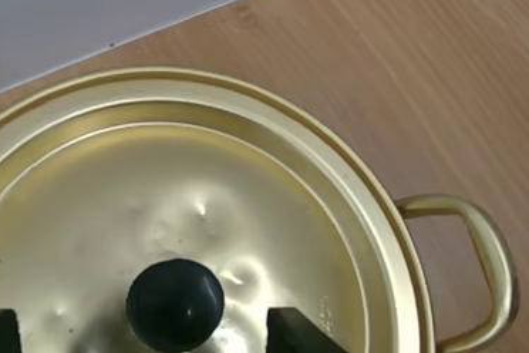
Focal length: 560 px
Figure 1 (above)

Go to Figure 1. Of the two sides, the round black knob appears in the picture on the left.
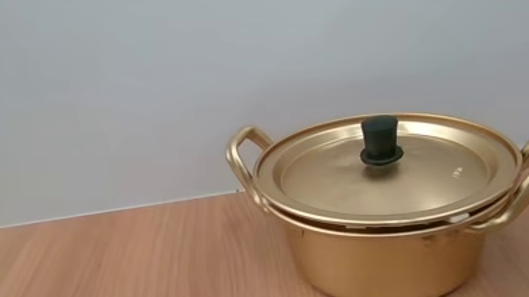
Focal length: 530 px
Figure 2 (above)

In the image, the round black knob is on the right.
